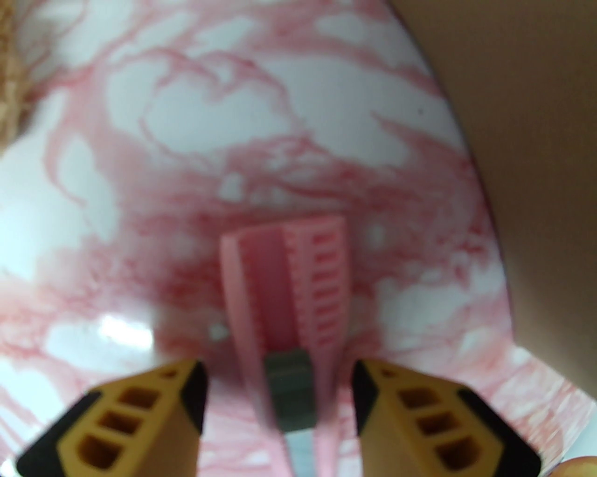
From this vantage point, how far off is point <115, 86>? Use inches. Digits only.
3.2
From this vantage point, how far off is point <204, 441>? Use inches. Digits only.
3.9
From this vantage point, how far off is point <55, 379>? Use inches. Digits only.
3.6
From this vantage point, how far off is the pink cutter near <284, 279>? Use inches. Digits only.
3.2
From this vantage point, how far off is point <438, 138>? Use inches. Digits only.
3.6
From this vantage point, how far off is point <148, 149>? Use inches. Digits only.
3.3
